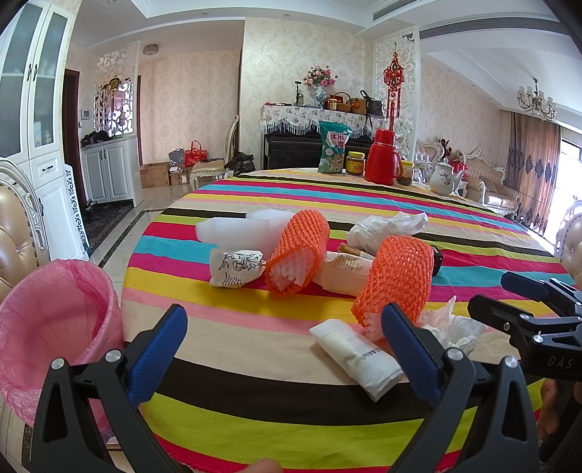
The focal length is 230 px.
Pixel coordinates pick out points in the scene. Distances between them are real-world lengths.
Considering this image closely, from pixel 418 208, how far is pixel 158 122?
4.349m

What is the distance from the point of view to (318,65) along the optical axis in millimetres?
2334

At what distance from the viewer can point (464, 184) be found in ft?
10.094

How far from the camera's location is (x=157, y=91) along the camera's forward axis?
10.157ft

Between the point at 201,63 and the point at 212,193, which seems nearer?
the point at 212,193

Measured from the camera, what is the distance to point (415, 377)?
7.1 cm

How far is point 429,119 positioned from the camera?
307.9 cm

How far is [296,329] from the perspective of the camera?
242 millimetres

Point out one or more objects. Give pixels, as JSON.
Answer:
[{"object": "pink-lined bin", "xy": [50, 325]}]

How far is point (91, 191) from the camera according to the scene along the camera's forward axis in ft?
7.799

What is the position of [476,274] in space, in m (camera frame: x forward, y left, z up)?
(0.345, -0.360, -0.072)

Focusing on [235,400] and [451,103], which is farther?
[451,103]

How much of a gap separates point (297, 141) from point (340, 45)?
1.691 meters

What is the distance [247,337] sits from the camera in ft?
0.744

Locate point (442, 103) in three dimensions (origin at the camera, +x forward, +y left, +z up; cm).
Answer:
(298.4, -267.9, 233.4)

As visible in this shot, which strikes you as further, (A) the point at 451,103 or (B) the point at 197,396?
(A) the point at 451,103

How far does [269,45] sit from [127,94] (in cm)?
205.4

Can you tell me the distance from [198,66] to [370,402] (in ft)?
15.137
